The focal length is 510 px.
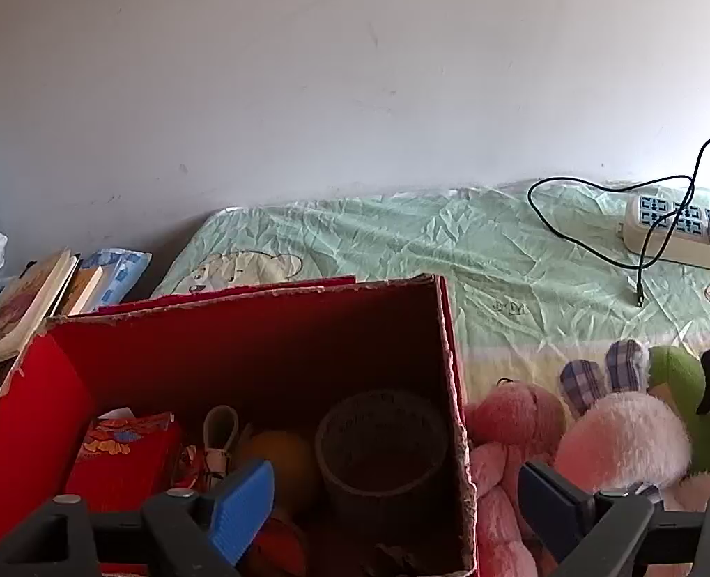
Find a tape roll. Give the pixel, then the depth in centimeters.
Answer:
(384,445), 35.4 centimeters

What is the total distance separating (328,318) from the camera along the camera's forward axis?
0.332 meters

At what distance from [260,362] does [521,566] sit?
0.708 feet

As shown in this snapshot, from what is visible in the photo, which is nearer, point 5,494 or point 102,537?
point 102,537

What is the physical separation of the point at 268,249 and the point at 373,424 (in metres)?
0.347

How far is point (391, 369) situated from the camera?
351mm

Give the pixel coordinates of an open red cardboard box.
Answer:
(461, 417)

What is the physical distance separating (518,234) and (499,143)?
0.146 metres

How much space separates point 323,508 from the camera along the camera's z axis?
31.7 cm

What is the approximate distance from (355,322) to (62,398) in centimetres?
23.9

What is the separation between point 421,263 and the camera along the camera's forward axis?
0.565 meters

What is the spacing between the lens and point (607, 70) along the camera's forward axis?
1.862 feet

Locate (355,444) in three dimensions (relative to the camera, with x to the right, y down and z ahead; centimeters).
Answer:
(0.0, 10.7, 34.7)

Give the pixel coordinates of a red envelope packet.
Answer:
(123, 466)

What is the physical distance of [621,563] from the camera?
0.061 m

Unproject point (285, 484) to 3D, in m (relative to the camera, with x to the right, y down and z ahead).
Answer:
(-0.045, 0.121, 0.306)

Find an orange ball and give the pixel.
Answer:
(283, 463)

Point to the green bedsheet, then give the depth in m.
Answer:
(398, 236), 0.616 m

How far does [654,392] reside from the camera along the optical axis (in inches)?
11.14

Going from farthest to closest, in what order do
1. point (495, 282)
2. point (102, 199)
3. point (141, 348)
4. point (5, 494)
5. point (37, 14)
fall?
point (102, 199) → point (37, 14) → point (495, 282) → point (141, 348) → point (5, 494)

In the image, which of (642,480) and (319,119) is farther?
(319,119)

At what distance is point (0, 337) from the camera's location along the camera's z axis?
52.0 centimetres
